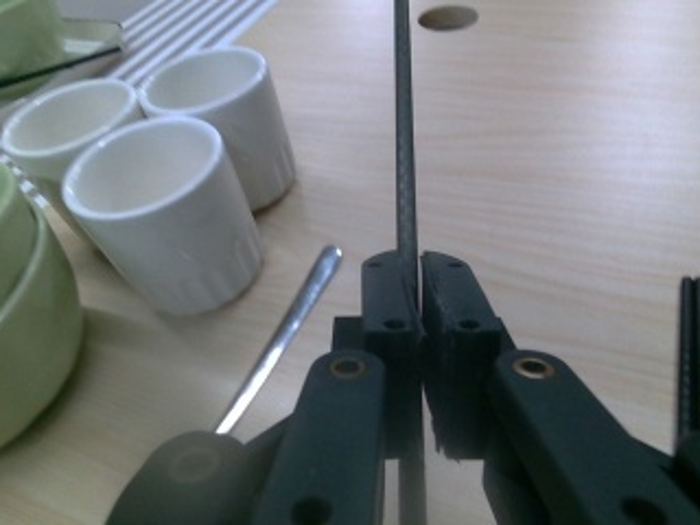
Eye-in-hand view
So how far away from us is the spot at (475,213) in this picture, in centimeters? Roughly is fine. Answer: 24 cm.
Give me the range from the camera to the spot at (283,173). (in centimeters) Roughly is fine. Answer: 26 cm.
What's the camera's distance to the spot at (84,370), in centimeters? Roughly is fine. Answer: 22 cm.
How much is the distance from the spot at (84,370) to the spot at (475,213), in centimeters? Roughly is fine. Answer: 20 cm.
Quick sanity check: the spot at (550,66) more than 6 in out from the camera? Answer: Yes.
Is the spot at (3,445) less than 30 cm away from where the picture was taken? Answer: Yes.
